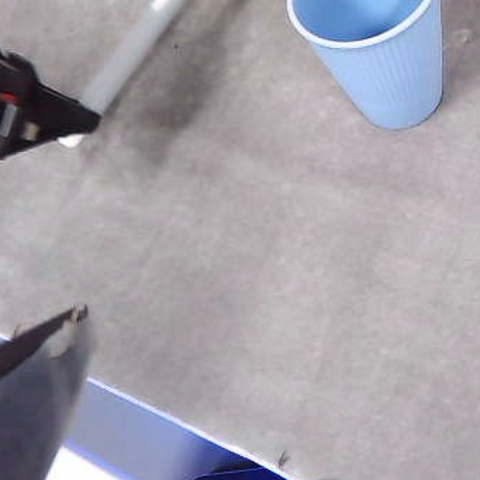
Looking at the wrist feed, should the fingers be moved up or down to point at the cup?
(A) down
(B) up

(B)

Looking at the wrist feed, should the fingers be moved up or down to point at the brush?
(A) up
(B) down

(A)

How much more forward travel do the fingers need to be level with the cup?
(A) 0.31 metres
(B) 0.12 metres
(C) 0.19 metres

(A)

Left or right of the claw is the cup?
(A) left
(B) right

(B)

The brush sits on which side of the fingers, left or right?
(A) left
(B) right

(A)

